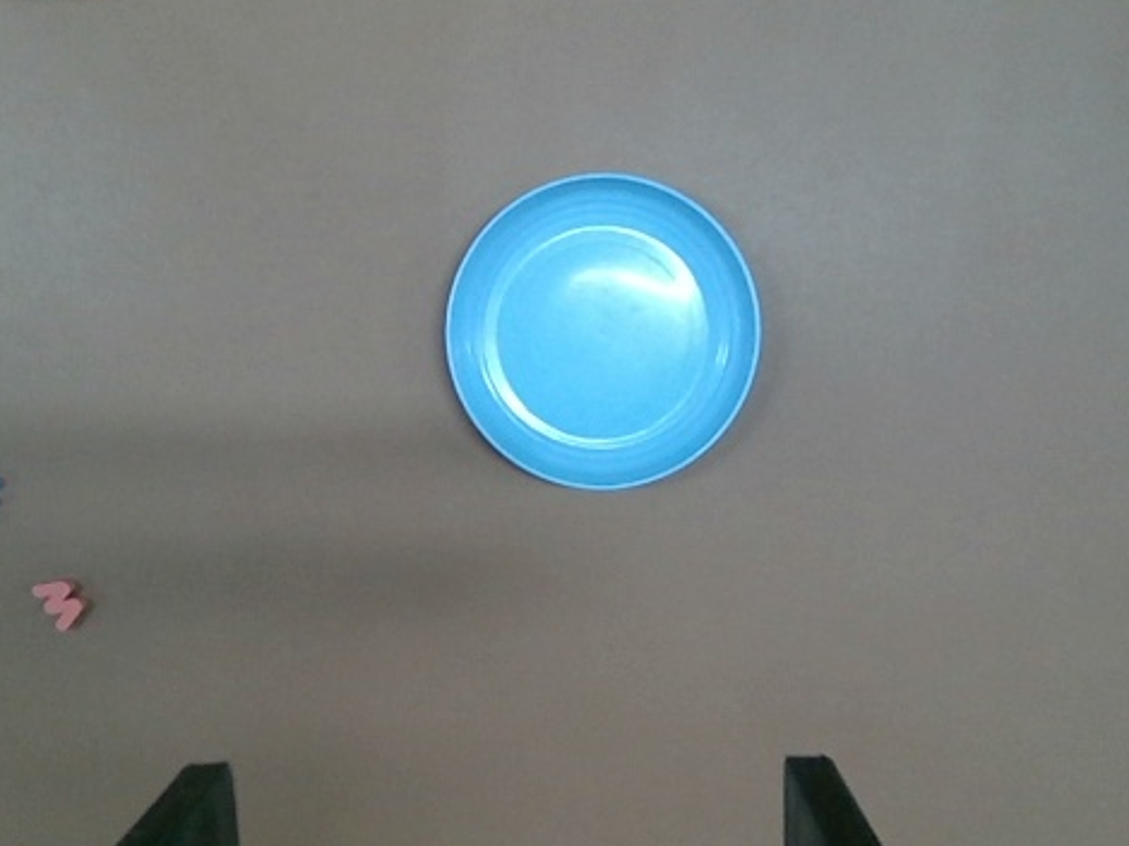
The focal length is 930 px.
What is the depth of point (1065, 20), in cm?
58.0
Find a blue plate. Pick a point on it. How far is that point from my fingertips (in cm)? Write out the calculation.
Where the fingertips would meet: pixel (513, 772), depth ≈ 16.4 cm
Blue plate: pixel (604, 316), depth ≈ 60.0 cm
Forward = object depth - fingertip depth = 60.0 - 16.4 = 43.6 cm
Right of the fingertips ≈ 3.0 cm
Down from the fingertips ≈ -13.6 cm
Total distance = √(forward² + right² + down²) = √(43.6² + 3.0² + (-13.6)²) = 45.8 cm
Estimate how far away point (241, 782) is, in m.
0.649
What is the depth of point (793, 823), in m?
0.144
